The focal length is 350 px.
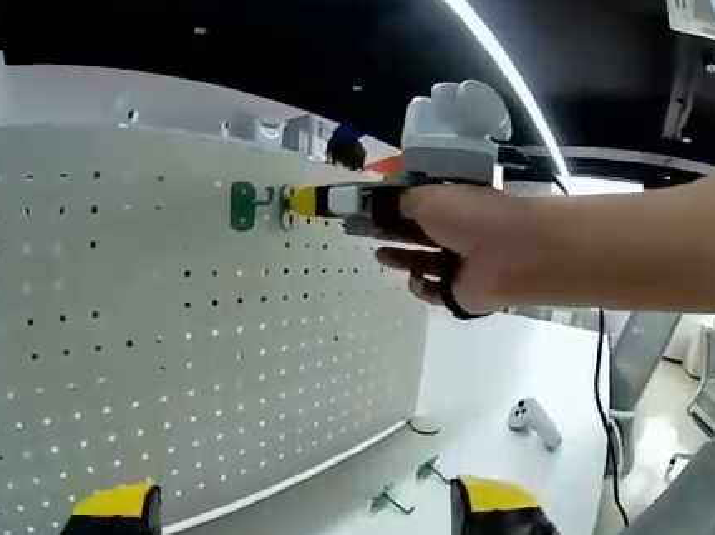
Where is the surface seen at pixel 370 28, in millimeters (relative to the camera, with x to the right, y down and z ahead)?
(192, -1978, 2406)

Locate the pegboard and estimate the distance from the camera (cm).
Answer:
(100,350), 20.2 cm

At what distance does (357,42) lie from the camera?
257.5 cm

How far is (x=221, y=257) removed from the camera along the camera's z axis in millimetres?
280

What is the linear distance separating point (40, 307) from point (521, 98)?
355.6 cm

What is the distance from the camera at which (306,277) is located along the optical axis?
0.354 meters

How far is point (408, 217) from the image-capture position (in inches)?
9.34

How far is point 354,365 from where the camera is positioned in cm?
42.7

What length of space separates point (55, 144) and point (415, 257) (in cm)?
28.5

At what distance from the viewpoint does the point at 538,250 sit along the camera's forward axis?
6.97 inches

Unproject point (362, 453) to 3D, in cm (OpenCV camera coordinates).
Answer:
(1.4, 26.2, 45.1)

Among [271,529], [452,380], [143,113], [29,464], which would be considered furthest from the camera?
[143,113]

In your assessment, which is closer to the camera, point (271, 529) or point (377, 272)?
point (271, 529)

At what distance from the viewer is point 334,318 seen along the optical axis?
0.391m

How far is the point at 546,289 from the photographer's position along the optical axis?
180 mm

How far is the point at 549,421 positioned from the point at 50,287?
67.3cm

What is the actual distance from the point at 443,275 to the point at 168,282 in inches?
8.22

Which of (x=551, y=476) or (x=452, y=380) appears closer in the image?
(x=551, y=476)
